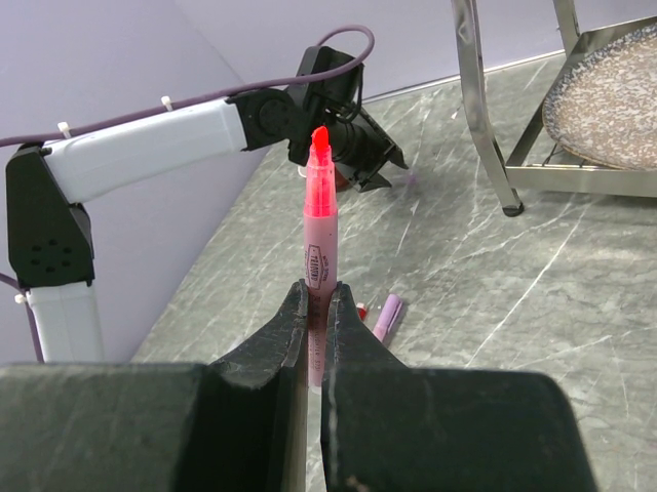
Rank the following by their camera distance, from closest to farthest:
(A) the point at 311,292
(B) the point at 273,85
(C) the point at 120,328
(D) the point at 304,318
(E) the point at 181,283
(D) the point at 304,318 → (A) the point at 311,292 → (B) the point at 273,85 → (C) the point at 120,328 → (E) the point at 181,283

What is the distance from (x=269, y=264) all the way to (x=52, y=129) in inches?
17.94

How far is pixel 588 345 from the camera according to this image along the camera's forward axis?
1.148ft

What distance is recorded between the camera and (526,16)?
60.6cm

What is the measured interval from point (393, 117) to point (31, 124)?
640 millimetres

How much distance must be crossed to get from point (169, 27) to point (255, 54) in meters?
0.18

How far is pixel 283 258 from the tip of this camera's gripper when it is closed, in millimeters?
549

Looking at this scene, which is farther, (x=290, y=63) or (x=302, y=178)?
(x=290, y=63)

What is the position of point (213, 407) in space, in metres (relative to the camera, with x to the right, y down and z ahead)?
(-0.012, 0.016, 0.039)

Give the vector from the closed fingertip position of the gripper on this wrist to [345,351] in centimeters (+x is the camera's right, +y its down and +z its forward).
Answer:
(0.7, 0.4, -6.4)

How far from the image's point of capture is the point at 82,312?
0.41m

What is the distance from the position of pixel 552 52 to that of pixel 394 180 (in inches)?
12.26

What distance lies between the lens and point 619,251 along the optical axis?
15.09 inches

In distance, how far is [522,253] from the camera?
44.1 cm

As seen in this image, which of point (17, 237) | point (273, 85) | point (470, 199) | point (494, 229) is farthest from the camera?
point (470, 199)

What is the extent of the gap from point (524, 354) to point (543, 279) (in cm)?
8.3

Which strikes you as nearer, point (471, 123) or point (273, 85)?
point (471, 123)

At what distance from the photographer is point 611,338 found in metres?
0.34

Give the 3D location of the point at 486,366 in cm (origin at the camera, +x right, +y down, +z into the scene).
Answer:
(14.6, 12.0, 39.1)

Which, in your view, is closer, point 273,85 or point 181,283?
point 273,85

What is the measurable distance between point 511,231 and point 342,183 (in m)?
0.32

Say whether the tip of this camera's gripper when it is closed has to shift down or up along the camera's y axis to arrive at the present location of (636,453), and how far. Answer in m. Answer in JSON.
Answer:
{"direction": "down", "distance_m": 0.135}

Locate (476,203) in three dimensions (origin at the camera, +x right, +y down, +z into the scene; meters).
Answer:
(0.182, -0.052, 0.522)

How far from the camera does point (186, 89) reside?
2.905 feet

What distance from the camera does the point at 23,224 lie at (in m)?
0.36

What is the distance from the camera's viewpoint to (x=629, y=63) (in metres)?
0.46

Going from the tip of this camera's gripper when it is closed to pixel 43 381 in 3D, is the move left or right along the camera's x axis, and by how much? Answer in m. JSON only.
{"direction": "left", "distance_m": 0.019}
